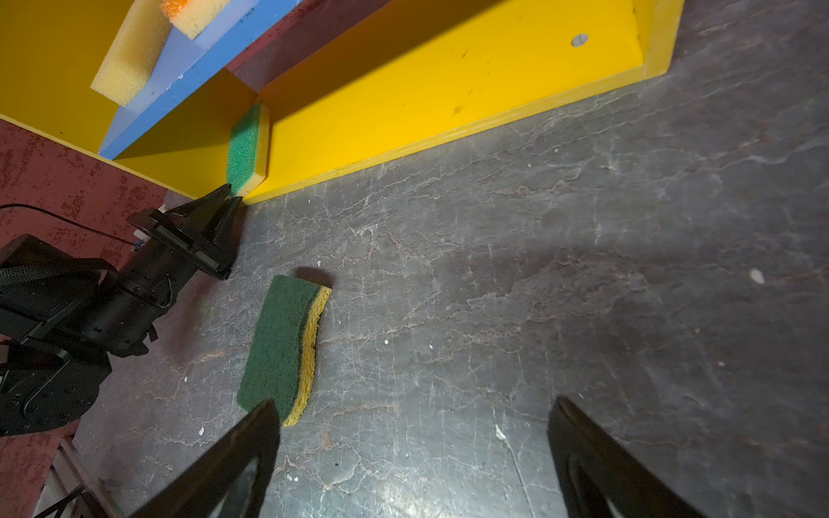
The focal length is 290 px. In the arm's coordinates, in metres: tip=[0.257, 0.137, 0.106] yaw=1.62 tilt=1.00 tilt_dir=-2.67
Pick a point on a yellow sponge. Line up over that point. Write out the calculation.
Yellow sponge: at (191, 20)
Where the gripper would land: (499, 407)
Offset right in the picture ≈ -0.137 m
Offset up in the picture ≈ 0.224 m
Picture right, in the arm's axes = (cos(yaw), sin(yaw)) = (cos(1.62), sin(1.62)) = (-0.049, 0.999)
Picture up, in the arm's axes = (-sin(yaw), cos(yaw)) = (-0.999, -0.049)
Move = offset right * picture right + offset up * picture up = -0.137 * (-0.049, 0.999) + 0.224 * (-0.999, -0.049) = (-0.217, -0.148) m
Target = tip + move = (0.257, 0.137) + (-0.217, -0.148) = (0.040, -0.011) m
Distance to move = sqrt((-0.217)^2 + (-0.148)^2) = 0.263 m
Already lined up (within 0.02 m)? 0.263 >= 0.02, so no
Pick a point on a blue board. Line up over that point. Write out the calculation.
Blue board: at (191, 60)
Where the gripper would land: (499, 407)
Offset right in the picture ≈ -0.145 m
Offset up in the picture ≈ 0.203 m
Picture right, in the arm's axes = (cos(yaw), sin(yaw)) = (cos(1.62), sin(1.62)) = (-0.049, 0.999)
Picture up, in the arm's axes = (-sin(yaw), cos(yaw)) = (-0.999, -0.049)
Move = offset right * picture right + offset up * picture up = -0.145 * (-0.049, 0.999) + 0.203 * (-0.999, -0.049) = (-0.196, -0.155) m
Target = tip + move = (0.257, 0.137) + (-0.196, -0.155) = (0.061, -0.018) m
Distance to move = sqrt((-0.196)^2 + (-0.155)^2) = 0.250 m
Already lined up (within 0.02 m)? 0.250 >= 0.02, so no
